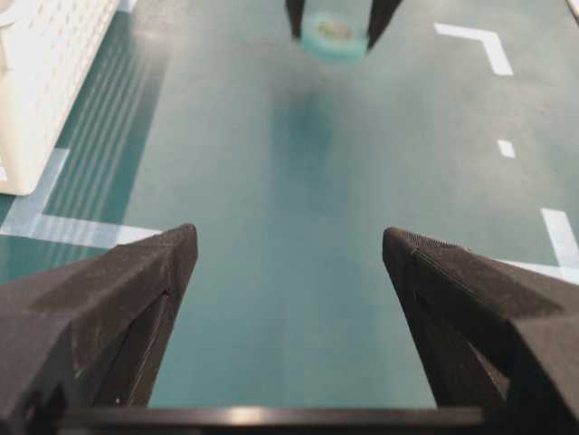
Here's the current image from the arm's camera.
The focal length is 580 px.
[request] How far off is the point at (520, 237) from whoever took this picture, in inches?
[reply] roughly 14.7in
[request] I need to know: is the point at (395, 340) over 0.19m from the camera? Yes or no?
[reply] yes
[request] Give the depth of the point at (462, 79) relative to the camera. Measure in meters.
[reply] roughly 0.486m
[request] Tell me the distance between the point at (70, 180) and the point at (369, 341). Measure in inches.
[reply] roughly 7.8in
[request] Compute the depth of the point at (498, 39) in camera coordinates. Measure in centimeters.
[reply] roughly 54.0cm
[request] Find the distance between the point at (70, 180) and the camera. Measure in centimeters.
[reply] roughly 34.5cm
